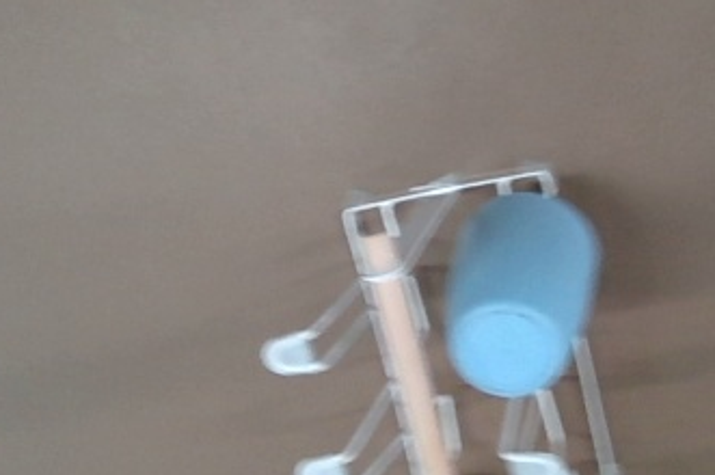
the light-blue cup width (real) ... 0.07 m.
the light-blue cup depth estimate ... 0.40 m.
